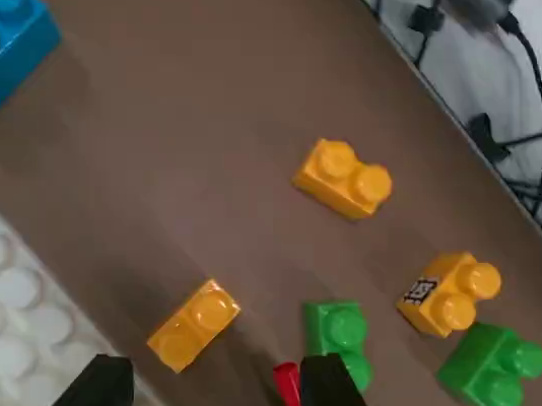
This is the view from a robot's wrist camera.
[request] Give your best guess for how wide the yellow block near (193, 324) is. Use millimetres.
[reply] My estimate is 32 millimetres.
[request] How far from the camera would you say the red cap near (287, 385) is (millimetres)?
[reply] Somewhere near 257 millimetres.
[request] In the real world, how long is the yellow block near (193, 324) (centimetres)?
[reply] It measures roughly 6.0 centimetres.
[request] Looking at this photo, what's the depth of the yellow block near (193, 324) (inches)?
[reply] 10.3 inches, roughly.
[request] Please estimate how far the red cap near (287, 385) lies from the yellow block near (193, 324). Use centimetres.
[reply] I'd say 7.4 centimetres.
